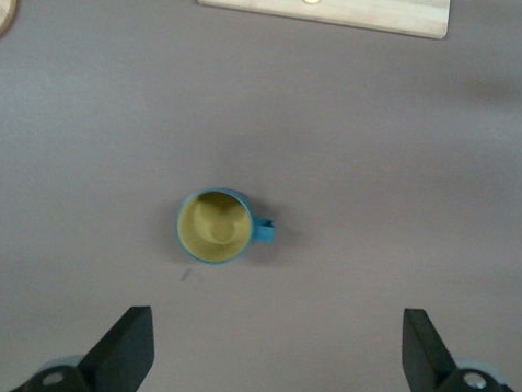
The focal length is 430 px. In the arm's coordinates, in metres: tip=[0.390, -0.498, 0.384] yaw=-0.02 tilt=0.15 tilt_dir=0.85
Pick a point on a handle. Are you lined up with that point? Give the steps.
Handle: pixel (263, 227)
Going straight down, the gripper lands at: (269, 235)
Error right in the picture ≈ -0.006 m
Error up in the picture ≈ 0.010 m
Picture right, in the arm's axes = (cos(yaw), sin(yaw)) = (cos(-0.02), sin(-0.02)) = (1.000, -0.020)
Picture up, in the arm's axes = (-sin(yaw), cos(yaw)) = (0.020, 1.000)
Move = error right * picture right + error up * picture up = -0.006 * (1.000, -0.020) + 0.010 * (0.020, 1.000) = (-0.006, 0.010) m
New position = tip + move = (0.390, -0.498) + (-0.006, 0.010) = (0.384, -0.488) m
Length of the move = sqrt((-0.006)^2 + 0.010^2) = 0.012 m
Lined up (within 0.02 m)? 0.012 < 0.02, so yes
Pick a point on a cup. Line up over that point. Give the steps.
Cup: pixel (217, 222)
Going straight down, the gripper lands at: (269, 235)
Error right in the picture ≈ -0.065 m
Error up in the picture ≈ 0.011 m
Picture right, in the arm's axes = (cos(yaw), sin(yaw)) = (cos(-0.02), sin(-0.02)) = (1.000, -0.020)
Picture up, in the arm's axes = (-sin(yaw), cos(yaw)) = (0.020, 1.000)
Move = error right * picture right + error up * picture up = -0.065 * (1.000, -0.020) + 0.011 * (0.020, 1.000) = (-0.065, 0.012) m
New position = tip + move = (0.390, -0.498) + (-0.065, 0.012) = (0.325, -0.486) m
Length of the move = sqrt((-0.065)^2 + 0.012^2) = 0.066 m
Already lined up (within 0.02 m)? 0.066 >= 0.02, so no
